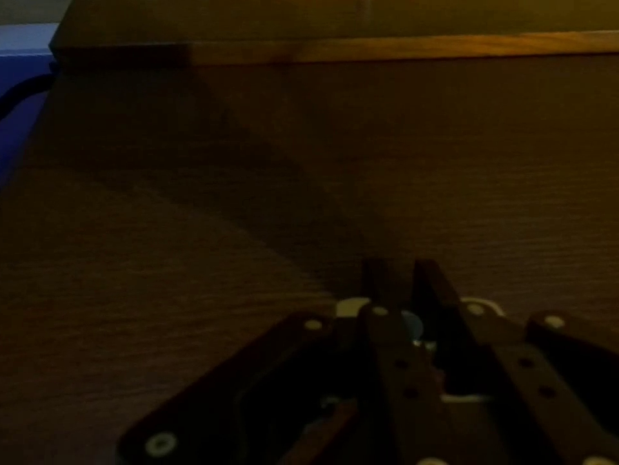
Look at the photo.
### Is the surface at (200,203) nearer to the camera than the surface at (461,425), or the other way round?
the surface at (461,425)

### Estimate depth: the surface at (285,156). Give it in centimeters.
approx. 22.6 centimetres

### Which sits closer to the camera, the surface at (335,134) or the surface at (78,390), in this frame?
the surface at (78,390)

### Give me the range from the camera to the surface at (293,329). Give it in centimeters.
approx. 11.7 centimetres

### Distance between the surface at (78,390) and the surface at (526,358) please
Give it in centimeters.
approx. 14.1 centimetres

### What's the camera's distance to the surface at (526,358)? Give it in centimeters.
approx. 9.9 centimetres

